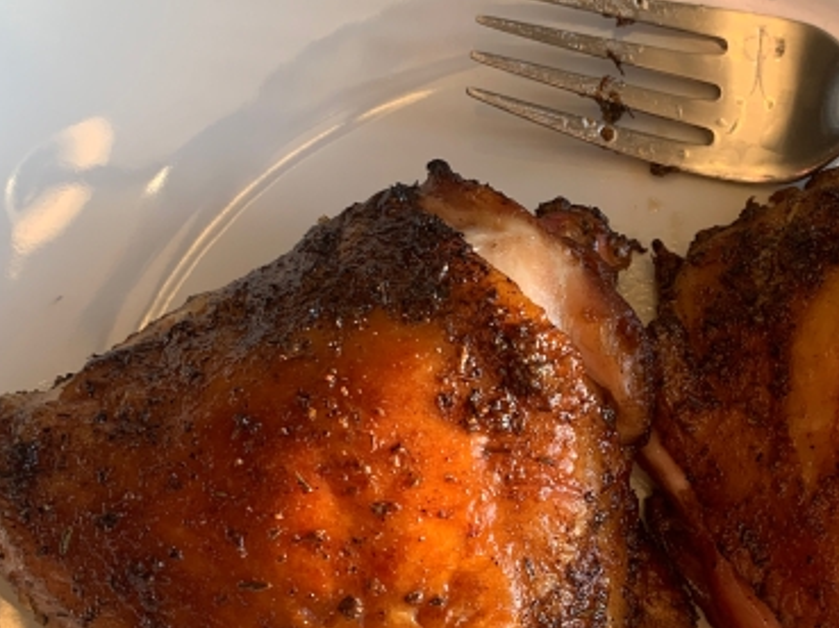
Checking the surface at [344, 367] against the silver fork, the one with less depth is the surface at [344, 367].
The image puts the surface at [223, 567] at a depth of 0.19 m.
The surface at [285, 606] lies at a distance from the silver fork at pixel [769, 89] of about 0.12 m.
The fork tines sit 0.23 m from the camera.
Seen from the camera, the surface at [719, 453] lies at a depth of 0.21 m.
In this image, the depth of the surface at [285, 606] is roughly 0.19 m.
